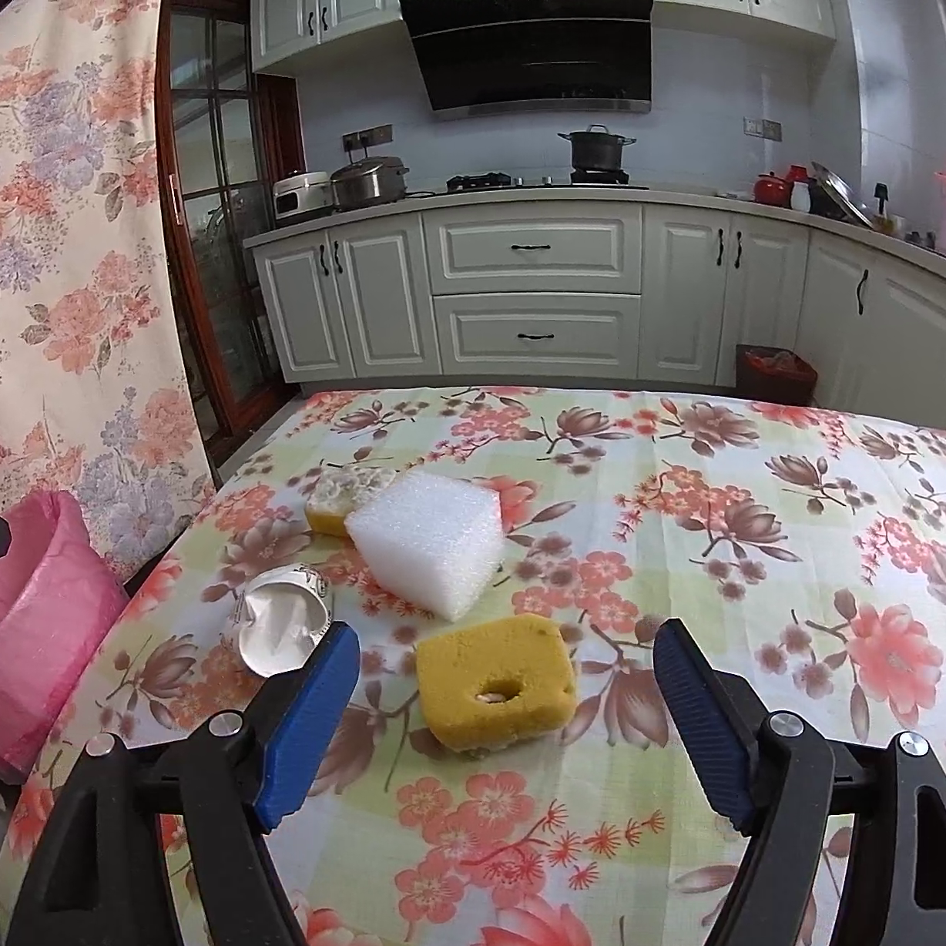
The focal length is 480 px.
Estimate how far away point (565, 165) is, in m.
1.56
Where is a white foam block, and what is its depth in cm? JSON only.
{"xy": [428, 537], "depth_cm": 23.4}
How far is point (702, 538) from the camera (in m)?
0.29
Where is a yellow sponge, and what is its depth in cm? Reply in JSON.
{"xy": [497, 682], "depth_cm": 19.1}
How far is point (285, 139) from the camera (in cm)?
156.9
